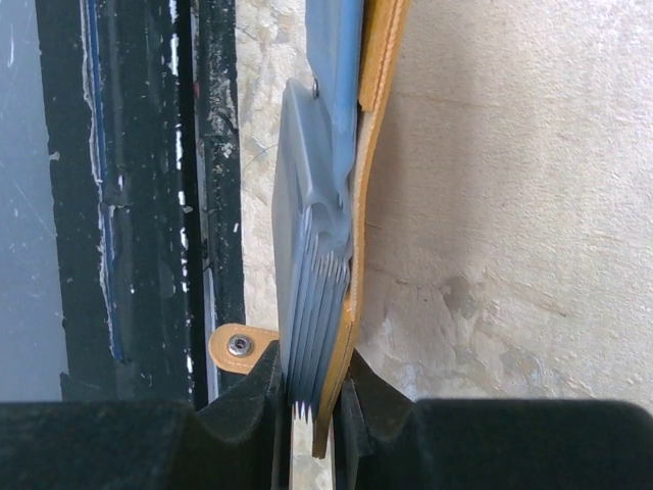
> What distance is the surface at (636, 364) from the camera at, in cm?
13.9cm
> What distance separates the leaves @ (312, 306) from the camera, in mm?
97mm
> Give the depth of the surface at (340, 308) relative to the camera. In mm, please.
95mm
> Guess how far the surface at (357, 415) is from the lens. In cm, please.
7.8cm
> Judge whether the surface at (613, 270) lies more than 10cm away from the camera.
yes
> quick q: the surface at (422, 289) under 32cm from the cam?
yes
